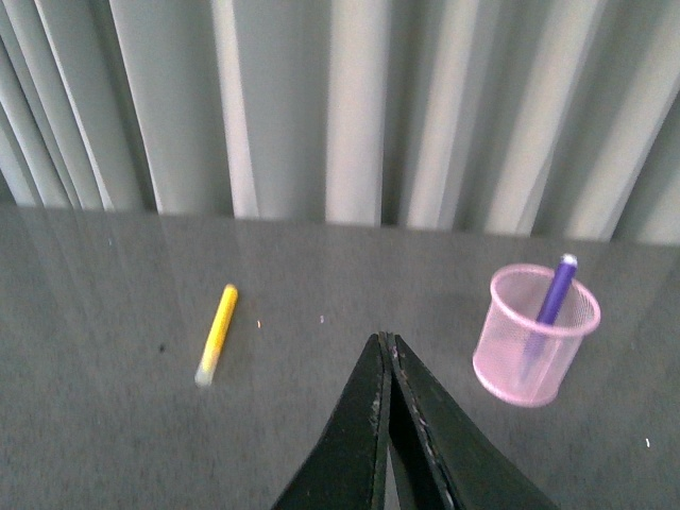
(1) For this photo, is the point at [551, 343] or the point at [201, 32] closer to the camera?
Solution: The nearer one is the point at [551, 343].
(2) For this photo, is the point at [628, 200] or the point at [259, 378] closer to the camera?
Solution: The nearer one is the point at [259, 378].
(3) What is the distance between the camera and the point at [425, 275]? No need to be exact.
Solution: Estimated at 56 cm.
